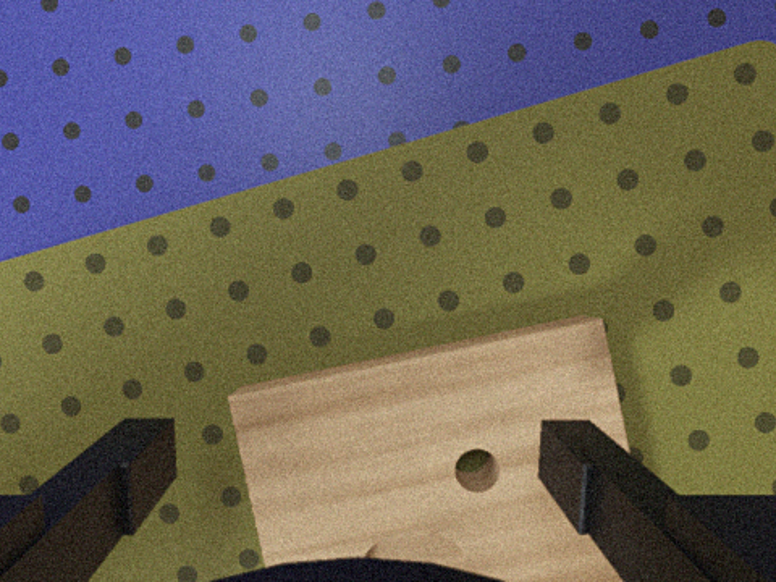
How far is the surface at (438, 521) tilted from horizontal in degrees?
Approximately 0°
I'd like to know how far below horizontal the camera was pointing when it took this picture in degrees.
Approximately 88°
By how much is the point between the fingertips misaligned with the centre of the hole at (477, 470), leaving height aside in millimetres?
Approximately 36 millimetres
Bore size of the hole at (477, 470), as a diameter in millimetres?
Approximately 13 millimetres
